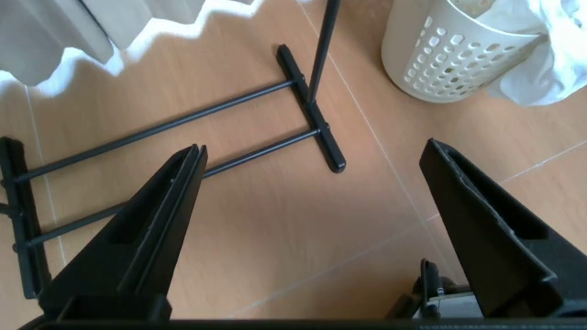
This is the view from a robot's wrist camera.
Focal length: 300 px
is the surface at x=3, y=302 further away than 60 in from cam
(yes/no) no
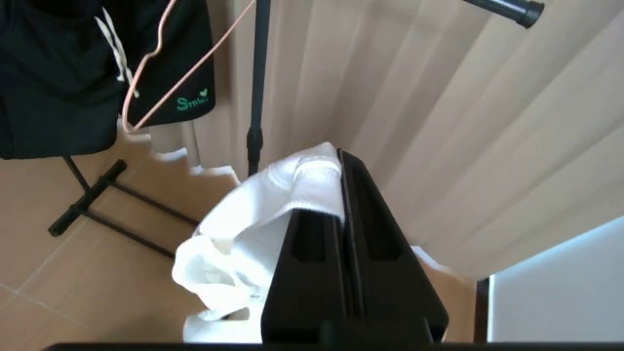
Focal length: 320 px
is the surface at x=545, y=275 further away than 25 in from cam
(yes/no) yes
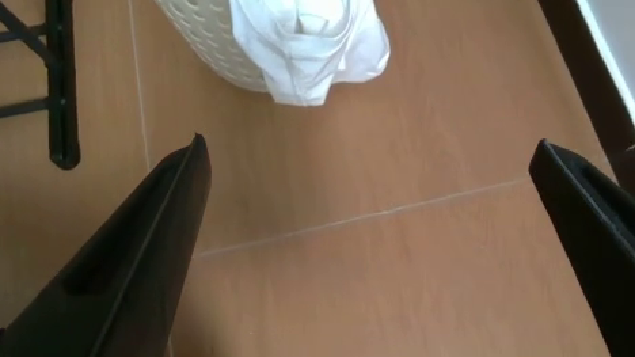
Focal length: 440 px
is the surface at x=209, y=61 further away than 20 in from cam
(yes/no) yes
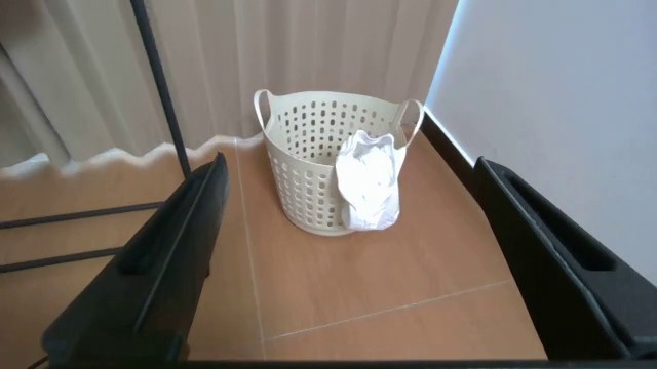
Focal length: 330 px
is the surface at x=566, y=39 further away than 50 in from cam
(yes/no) no
